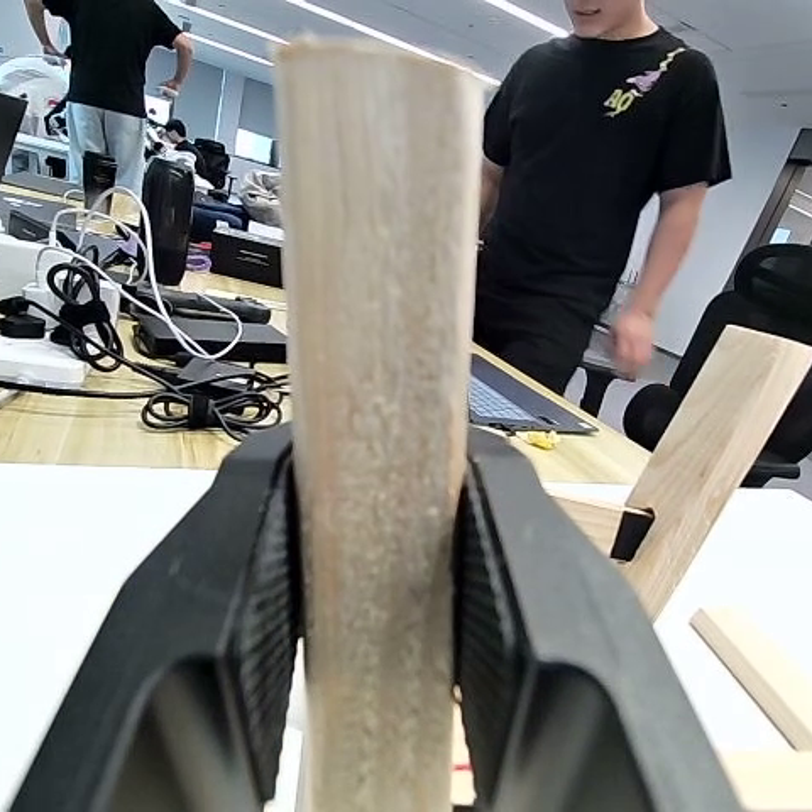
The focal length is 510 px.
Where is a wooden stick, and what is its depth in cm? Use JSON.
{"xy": [378, 122], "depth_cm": 5.9}
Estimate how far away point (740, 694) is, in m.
0.352
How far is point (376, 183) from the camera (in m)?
0.060
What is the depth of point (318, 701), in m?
0.079
